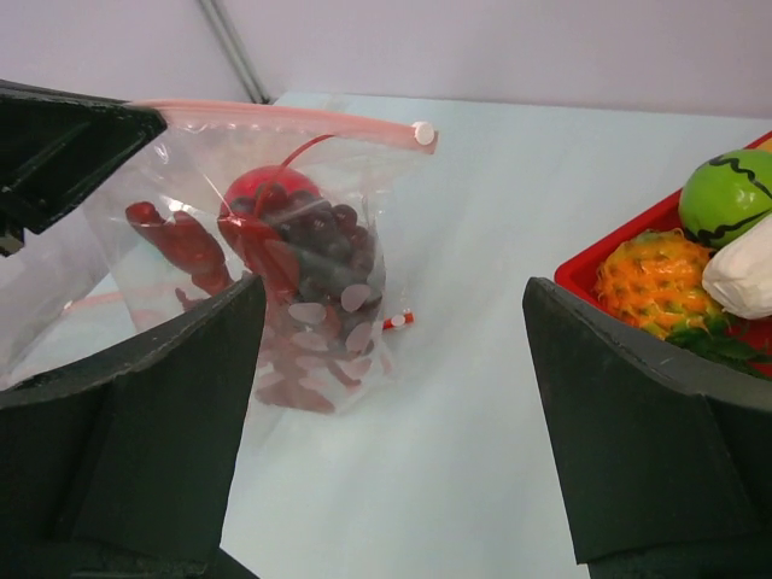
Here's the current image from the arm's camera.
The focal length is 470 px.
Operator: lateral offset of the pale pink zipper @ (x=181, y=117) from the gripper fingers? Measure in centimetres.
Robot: left by 12.4
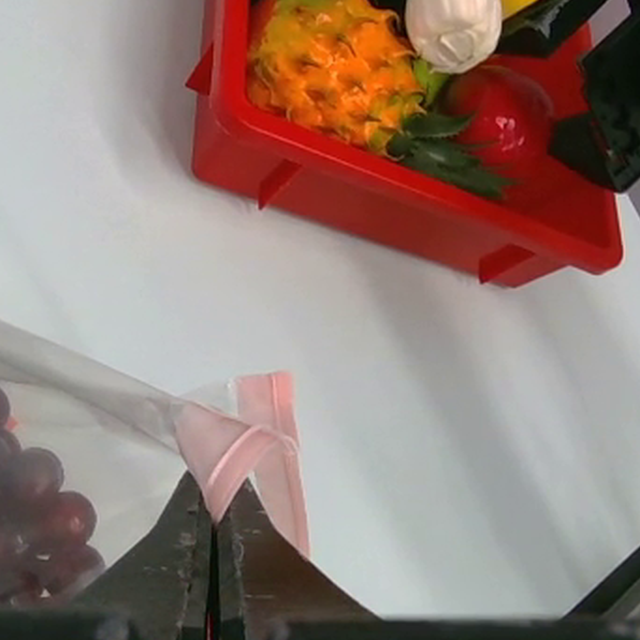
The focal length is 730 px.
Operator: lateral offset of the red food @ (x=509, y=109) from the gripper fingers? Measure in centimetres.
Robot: right by 18.4
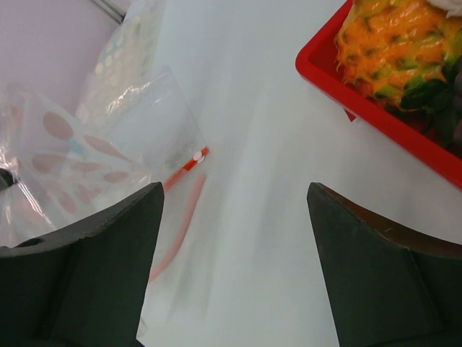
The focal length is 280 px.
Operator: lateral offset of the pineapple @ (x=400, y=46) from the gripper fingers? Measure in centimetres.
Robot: right by 11.2
